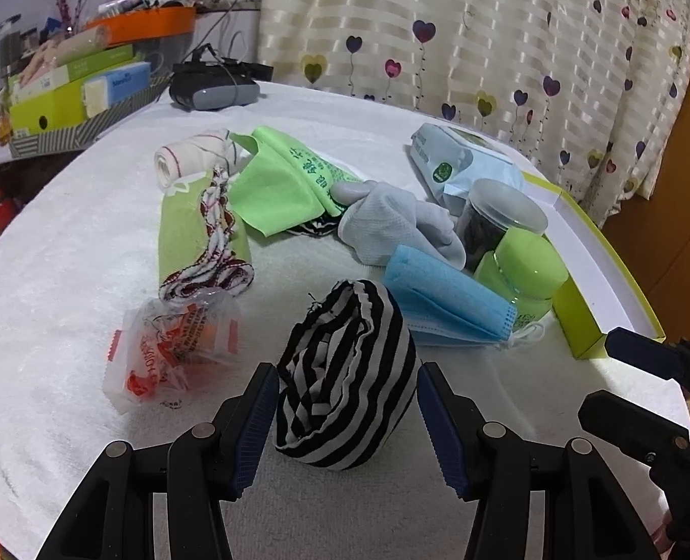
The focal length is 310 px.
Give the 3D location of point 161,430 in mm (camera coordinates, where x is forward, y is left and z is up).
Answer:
(113, 85, -69)

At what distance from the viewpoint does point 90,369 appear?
12.1 cm

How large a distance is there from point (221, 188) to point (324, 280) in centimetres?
9.0

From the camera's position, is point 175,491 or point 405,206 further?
point 405,206

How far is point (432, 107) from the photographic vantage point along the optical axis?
708mm

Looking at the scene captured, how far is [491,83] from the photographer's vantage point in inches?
25.78

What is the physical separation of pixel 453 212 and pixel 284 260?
0.177 meters

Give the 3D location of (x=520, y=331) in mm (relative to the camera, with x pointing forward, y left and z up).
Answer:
(182, -117, -33)

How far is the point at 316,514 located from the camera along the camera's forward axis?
0.341 ft

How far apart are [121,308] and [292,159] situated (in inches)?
5.71

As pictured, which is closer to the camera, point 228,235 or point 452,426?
point 452,426

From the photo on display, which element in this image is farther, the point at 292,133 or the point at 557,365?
the point at 292,133

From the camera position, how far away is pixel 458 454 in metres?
0.069

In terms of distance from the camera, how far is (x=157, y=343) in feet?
0.386

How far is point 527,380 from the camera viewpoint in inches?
6.77

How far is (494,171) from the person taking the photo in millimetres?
260

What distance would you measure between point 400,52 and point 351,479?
84.2 cm
